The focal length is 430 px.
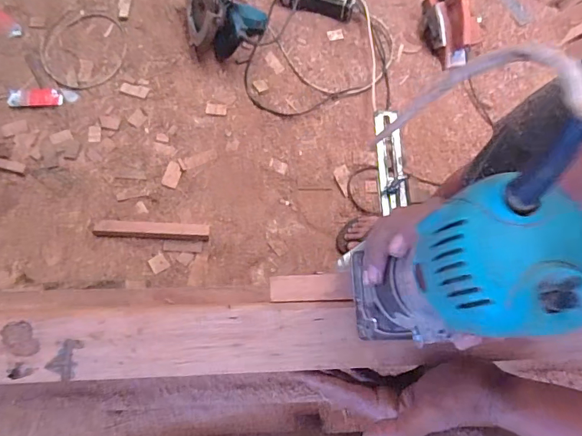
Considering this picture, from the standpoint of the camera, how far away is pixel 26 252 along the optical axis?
121.5 centimetres

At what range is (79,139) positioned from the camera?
1.32 meters

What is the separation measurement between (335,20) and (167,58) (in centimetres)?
59.7

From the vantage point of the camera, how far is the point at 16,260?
3.927 feet

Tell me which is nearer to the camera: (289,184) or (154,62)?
(289,184)

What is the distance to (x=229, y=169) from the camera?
4.290 feet

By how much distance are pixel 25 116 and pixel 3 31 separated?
383mm

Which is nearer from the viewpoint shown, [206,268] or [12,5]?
[206,268]

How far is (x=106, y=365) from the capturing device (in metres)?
0.36

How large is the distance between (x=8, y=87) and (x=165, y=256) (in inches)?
32.25

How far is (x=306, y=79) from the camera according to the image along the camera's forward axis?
1.41 metres

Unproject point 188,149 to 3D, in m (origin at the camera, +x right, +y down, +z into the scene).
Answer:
(-0.315, -0.212, 1.321)

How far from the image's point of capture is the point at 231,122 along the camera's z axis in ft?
4.45

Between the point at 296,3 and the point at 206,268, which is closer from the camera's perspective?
the point at 206,268

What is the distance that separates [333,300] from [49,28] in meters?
1.59

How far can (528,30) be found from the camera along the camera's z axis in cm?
151.8

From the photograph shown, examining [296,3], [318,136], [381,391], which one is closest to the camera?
[381,391]

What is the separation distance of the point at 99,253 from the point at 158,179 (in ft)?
0.89

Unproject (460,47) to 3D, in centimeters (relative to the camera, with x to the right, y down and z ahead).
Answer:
(55.4, -55.7, 139.4)

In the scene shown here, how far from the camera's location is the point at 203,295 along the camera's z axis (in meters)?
0.47

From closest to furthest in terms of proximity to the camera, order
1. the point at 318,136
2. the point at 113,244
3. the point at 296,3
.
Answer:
the point at 113,244
the point at 318,136
the point at 296,3

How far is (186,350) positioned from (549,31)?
171.8 cm

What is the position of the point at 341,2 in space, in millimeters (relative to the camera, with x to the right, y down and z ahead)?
(176, -752, 1487)
